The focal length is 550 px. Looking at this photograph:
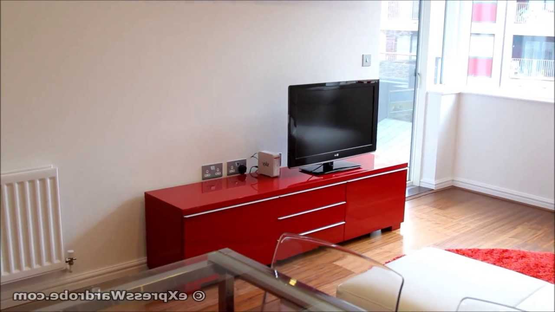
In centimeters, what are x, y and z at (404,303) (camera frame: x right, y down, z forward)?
(49, 57, 212)

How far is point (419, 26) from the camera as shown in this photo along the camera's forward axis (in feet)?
16.2

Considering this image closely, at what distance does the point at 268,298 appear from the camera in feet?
4.92

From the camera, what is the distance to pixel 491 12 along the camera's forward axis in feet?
16.4

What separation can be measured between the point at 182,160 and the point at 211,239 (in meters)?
0.55

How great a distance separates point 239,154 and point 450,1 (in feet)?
9.01

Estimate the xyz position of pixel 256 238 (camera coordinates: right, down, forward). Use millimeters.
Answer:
(-124, 475, 3174)

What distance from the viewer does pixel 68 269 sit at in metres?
2.87

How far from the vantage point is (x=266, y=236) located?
3227 millimetres

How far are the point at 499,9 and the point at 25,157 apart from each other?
4.15 metres

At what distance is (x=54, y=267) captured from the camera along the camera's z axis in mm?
2793

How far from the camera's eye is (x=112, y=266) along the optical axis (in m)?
3.06

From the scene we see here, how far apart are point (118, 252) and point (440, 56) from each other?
11.4 feet

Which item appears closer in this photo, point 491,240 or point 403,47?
point 491,240

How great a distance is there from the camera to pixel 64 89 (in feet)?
8.97

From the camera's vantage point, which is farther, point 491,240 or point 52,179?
point 491,240

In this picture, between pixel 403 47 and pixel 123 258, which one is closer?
pixel 123 258

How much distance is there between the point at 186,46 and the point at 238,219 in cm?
104

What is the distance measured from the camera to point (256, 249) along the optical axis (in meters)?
3.19

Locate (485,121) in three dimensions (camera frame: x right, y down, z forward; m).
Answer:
(1.85, -0.31, 4.88)

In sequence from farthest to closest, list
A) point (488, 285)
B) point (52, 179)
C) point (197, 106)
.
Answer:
1. point (197, 106)
2. point (52, 179)
3. point (488, 285)

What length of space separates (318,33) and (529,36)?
214 cm

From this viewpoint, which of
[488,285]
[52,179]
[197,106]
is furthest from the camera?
[197,106]
